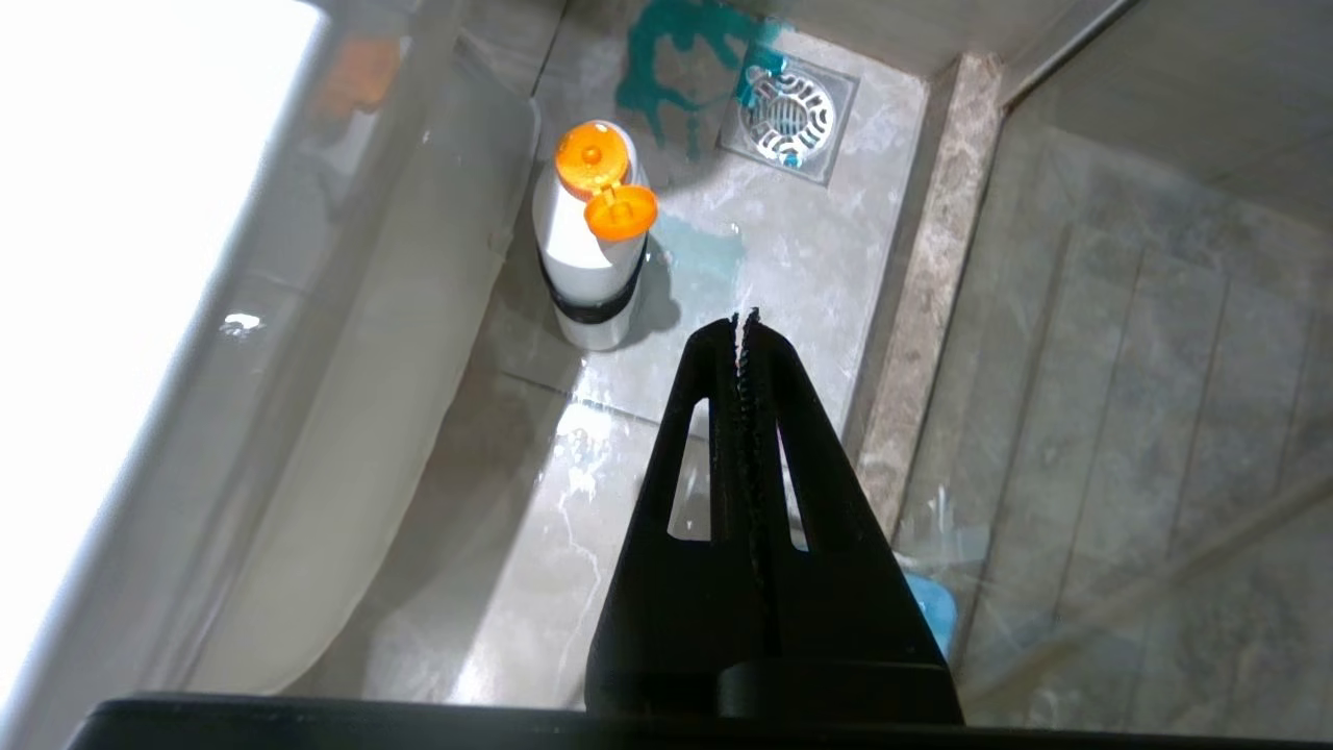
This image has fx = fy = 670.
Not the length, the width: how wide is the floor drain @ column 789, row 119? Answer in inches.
About 4.0 in
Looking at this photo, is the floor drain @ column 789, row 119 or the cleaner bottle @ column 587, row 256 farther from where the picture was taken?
The floor drain
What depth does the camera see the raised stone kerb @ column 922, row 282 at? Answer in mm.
About 527 mm
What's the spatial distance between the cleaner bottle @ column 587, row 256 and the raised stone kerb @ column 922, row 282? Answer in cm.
About 31.8 cm
